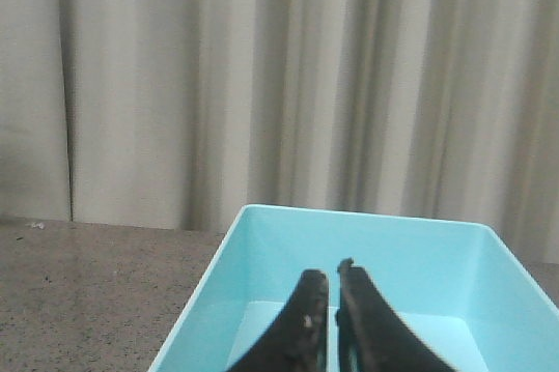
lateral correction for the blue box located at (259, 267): Left
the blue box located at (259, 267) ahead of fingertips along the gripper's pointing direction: 0.35 m
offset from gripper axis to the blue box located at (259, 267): 0.07 m to the left, 0.18 m down
